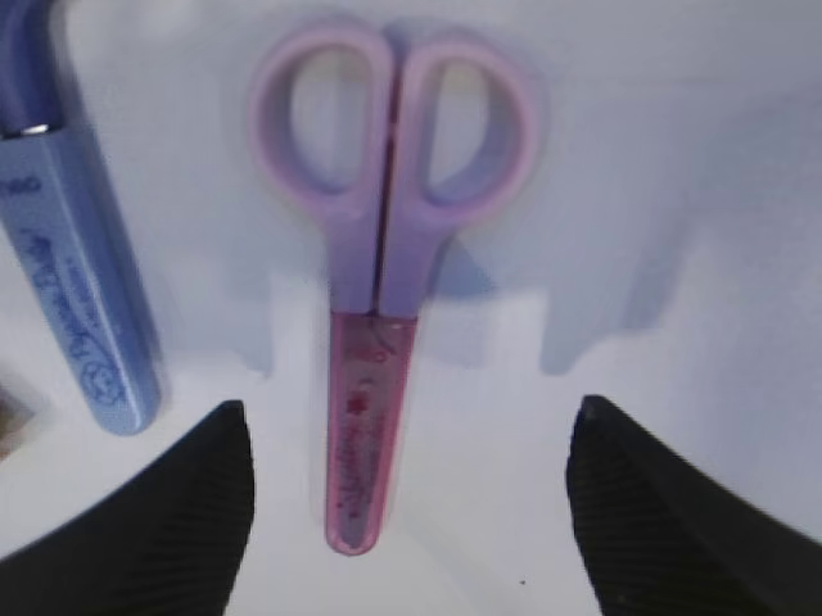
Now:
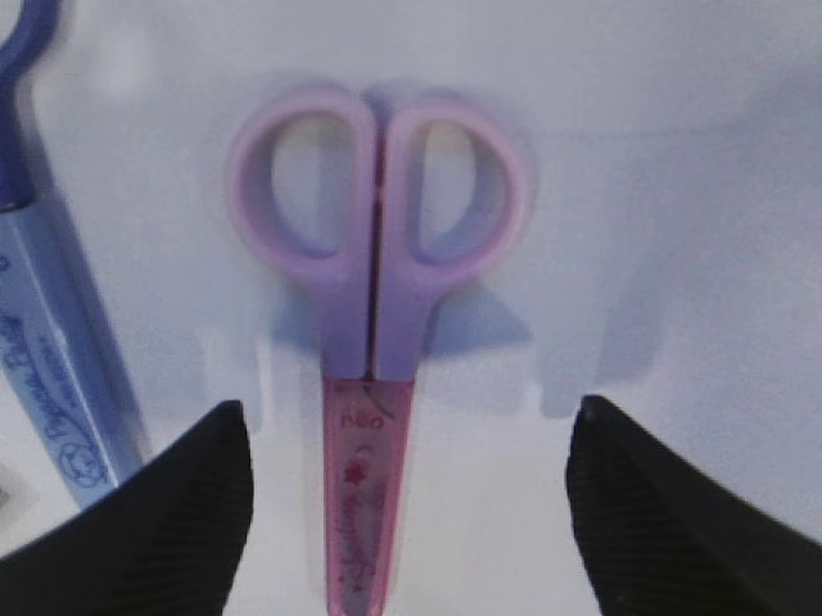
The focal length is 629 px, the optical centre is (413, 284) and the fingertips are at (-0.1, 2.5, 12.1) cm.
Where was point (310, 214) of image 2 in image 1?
[326, 148]
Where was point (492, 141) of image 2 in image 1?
[506, 82]
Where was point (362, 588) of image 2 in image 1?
[359, 515]
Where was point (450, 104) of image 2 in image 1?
[467, 43]
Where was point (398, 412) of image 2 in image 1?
[400, 349]
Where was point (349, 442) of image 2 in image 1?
[353, 374]
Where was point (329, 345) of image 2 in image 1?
[337, 280]
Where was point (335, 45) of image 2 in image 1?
out of view
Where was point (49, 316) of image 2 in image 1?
[76, 237]
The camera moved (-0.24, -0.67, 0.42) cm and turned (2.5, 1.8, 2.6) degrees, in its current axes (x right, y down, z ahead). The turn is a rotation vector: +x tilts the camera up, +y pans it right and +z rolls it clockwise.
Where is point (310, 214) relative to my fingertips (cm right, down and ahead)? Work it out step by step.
Match in image 1: (326, 148)
Lens distortion: small
Without the rotation = (326, 148) rotated by (-2.5, -1.8, -2.6) degrees = (301, 180)
Shift in y = 180 - 214 = -34 px
Pixels from centre = 180 - 284 = -104 px
Depth = (focal length * move down - pixels from centre * move ahead) / shift = (629 * (-0.67) - (-104) * 0.42) / (-34) = (-421.43 - (-43.68)) / (-34) = -377.75 / (-34) = 11.1 cm
Right of the camera = (x - centre x) * depth / focal length = (310 - 413) * 11.1 / 629 = -1.8 cm
Down from the camera = (y - centre y) * depth / focal length = (214 - 284) * 11.1 / 629 = -1.2 cm
Offset = (right, down, depth) - fingertips = (-1.8, -1.2, 11.1) - (-0.1, 2.5, 12.1) = (-1.7, -3.7, -1.0) cm
If I closed now, would that point be between the fingertips? no
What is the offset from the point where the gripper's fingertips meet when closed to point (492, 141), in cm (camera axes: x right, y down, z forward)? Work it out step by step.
Match in image 1: (506, 82)
Lens distortion: small
Without the rotation = (506, 82) rotated by (-2.5, -1.8, -2.6) degrees = (476, 109)
Shift in y = 109 - 141 = -32 px
Pixels from centre = 109 - 284 = -175 px
Depth = (focal length * move down - pixels from centre * move ahead) / shift = (629 * (-0.67) - (-175) * 0.42) / (-32) = (-421.43 - (-73.5)) / (-32) = -347.93 / (-32) = 10.9 cm
Right of the camera = (x - centre x) * depth / focal length = (492 - 413) * 10.9 / 629 = 1.4 cm
Down from the camera = (y - centre y) * depth / focal length = (141 - 284) * 10.9 / 629 = -2.5 cm
Offset = (right, down, depth) - fingertips = (1.4, -2.5, 10.9) - (-0.1, 2.5, 12.1) = (1.5, -5.0, -1.2) cm
If I closed now, would that point be between the fingertips? no
